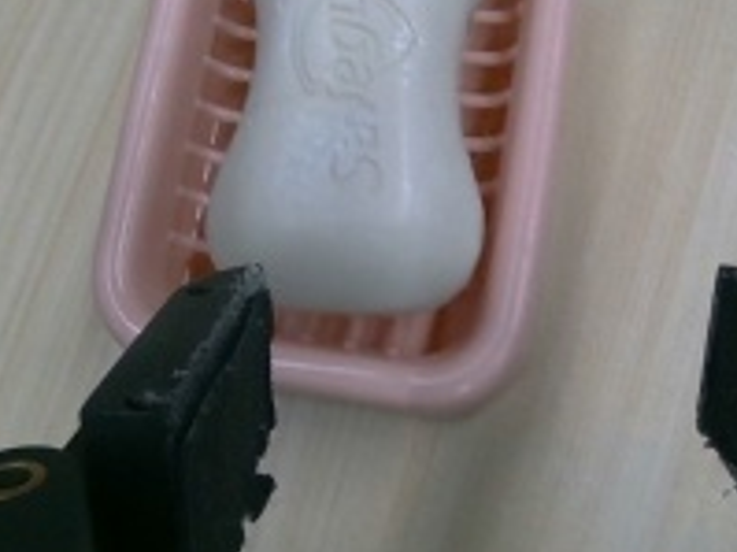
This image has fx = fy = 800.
Of the white soap bar located at (364, 90) and the spot at (172, 353), the one in front from the camera's view is the spot at (172, 353).
From the lens, the spot at (668, 124) is about 7 inches away.
A string stretched from the white soap bar located at (364, 90) to the spot at (349, 387) would measure 2 inches.
The distance from the camera to the spot at (438, 376) is 6 inches.
The distance from the spot at (372, 435) to the spot at (668, 124) is 4 inches.
The spot at (438, 376) and the spot at (598, 94) are 3 inches apart.
The camera sees the spot at (372, 435) at a depth of 7 inches.
